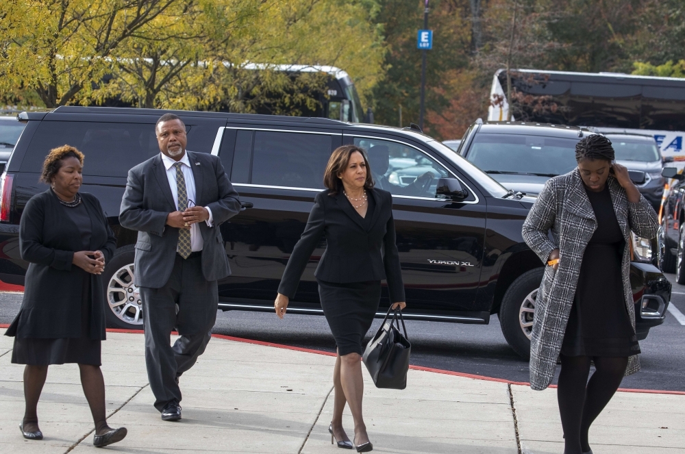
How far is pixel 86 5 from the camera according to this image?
2184 centimetres

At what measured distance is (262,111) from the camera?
44.5 m

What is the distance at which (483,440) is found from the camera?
10773 millimetres

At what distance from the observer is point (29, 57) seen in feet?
65.5

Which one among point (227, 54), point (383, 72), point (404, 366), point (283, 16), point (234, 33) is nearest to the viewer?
point (404, 366)

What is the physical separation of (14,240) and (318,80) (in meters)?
27.8

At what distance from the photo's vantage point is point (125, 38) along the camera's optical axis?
23.9 metres

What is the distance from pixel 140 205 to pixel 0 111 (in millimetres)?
26839

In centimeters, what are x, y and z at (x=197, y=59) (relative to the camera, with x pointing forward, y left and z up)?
(2787, 212, 245)

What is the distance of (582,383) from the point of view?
31.8 ft

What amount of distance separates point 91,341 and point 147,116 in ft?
21.7

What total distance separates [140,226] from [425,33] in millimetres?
47462

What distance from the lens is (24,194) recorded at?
629 inches

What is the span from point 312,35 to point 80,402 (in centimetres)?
3013

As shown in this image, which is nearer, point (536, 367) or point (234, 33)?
point (536, 367)

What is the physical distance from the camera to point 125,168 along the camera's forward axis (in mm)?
16250

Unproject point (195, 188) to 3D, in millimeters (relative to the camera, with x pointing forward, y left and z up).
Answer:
(11227, 866, 226)

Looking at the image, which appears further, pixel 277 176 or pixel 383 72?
pixel 383 72

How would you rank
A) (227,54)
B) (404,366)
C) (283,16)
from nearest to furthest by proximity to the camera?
(404,366), (227,54), (283,16)

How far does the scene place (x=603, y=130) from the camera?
44.1 meters

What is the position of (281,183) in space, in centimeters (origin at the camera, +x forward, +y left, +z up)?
(1602, 51, 37)

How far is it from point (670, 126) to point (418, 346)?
115 feet
